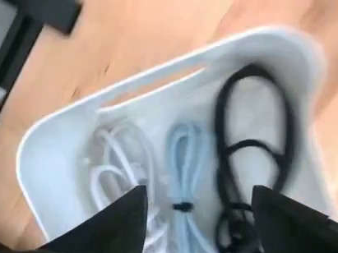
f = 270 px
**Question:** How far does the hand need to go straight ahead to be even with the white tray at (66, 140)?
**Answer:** 7.8 cm

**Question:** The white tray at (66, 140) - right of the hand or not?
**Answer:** no

